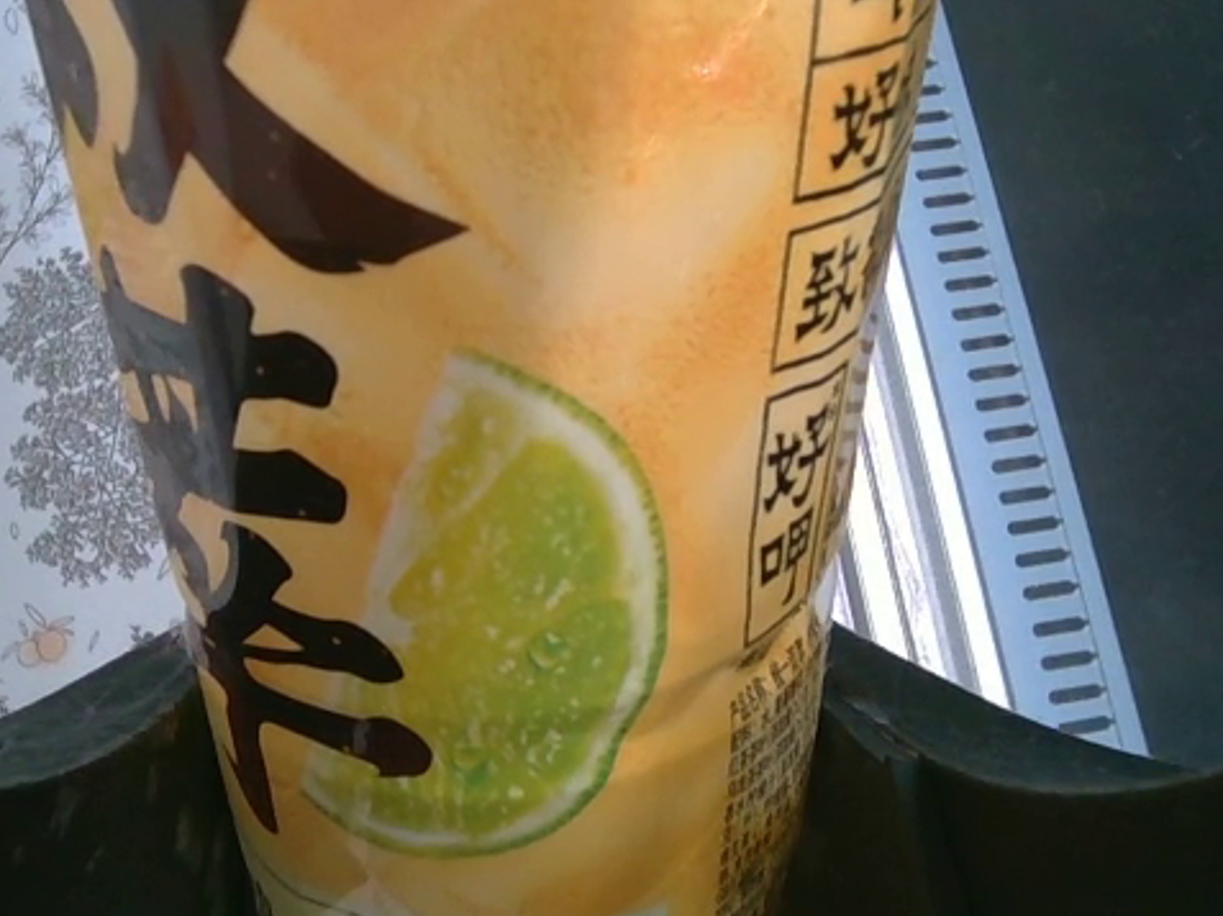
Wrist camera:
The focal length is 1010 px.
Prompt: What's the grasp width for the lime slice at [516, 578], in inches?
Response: approx. 0.8 inches

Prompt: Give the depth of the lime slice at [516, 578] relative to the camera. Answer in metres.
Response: approx. 0.065 metres

